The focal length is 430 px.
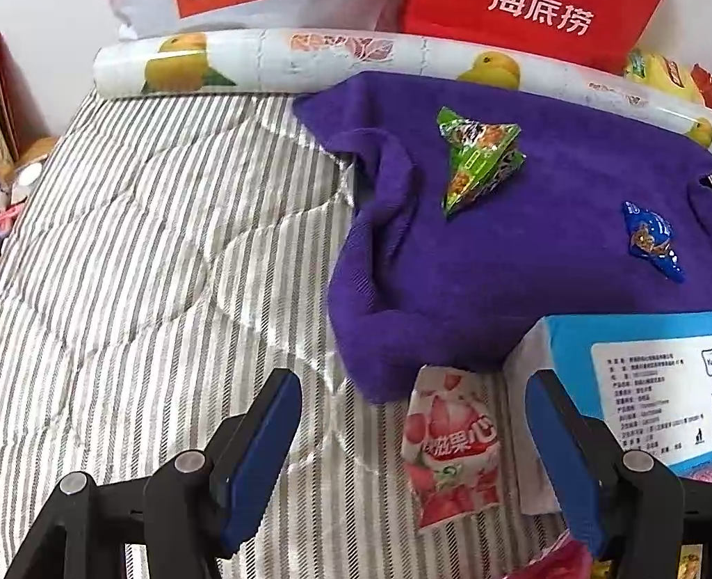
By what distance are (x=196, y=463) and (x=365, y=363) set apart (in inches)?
5.11

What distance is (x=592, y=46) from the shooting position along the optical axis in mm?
307

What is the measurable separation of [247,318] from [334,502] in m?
0.107

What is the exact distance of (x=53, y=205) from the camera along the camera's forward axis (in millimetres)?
257

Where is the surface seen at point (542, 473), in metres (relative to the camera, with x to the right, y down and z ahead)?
(0.082, 0.086, 0.169)

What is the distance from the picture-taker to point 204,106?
1.029 ft

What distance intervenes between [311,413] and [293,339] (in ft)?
0.137

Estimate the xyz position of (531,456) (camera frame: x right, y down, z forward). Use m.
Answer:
(0.082, 0.082, 0.182)

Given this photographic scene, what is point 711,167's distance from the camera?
28.5cm

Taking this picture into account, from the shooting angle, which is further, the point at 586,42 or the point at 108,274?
the point at 586,42

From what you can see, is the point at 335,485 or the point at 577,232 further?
the point at 577,232

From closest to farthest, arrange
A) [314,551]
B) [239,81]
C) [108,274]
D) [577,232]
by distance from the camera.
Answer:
[314,551] → [108,274] → [577,232] → [239,81]

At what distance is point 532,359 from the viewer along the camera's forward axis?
187mm

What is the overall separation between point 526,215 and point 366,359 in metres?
0.161

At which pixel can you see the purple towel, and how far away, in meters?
(531, 257), 0.259 meters

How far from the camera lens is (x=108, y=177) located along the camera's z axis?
0.895 feet

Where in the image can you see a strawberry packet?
[452,444]

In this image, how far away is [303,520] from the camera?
18.2 centimetres

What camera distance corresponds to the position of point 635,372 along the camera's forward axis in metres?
0.165
